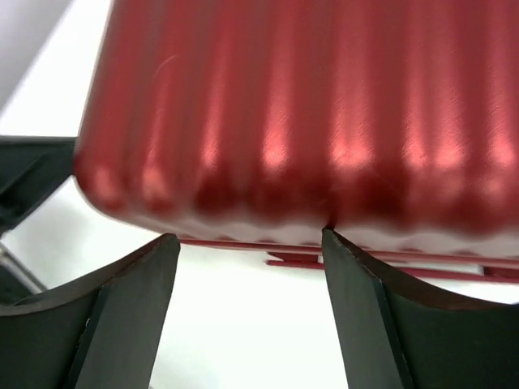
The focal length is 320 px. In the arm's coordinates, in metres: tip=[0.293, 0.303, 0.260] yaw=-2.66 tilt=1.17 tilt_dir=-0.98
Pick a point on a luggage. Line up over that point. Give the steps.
Luggage: pixel (249, 123)
Going straight down, the gripper lands at: (308, 268)
Error right in the picture ~ 0.006 m (measured in the arm's xy plane; from this camera angle, the point appears left of the landing spot)
Error up in the picture ~ 0.048 m
Picture right, in the arm's axes = (cos(yaw), sin(yaw)) = (cos(-2.66), sin(-2.66)) = (-0.886, -0.463)
Picture up, in the arm's axes = (-sin(yaw), cos(yaw)) = (0.463, -0.886)
Move = error right * picture right + error up * picture up = 0.006 * (-0.886, -0.463) + 0.048 * (0.463, -0.886) = (0.017, -0.045) m
Target = tip + move = (0.293, 0.303) + (0.017, -0.045) = (0.310, 0.258) m
Distance to move = sqrt(0.017**2 + (-0.045)**2) = 0.048 m
Already lined up (within 0.02 m)? 0.048 >= 0.02, so no
